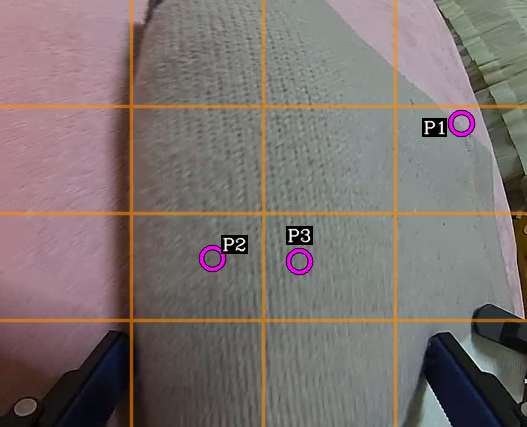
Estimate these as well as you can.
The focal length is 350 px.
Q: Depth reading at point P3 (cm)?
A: 9.1 cm
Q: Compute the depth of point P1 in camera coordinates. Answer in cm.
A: 40.3 cm
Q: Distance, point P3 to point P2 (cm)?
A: 2.3 cm
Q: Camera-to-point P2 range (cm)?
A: 8.9 cm
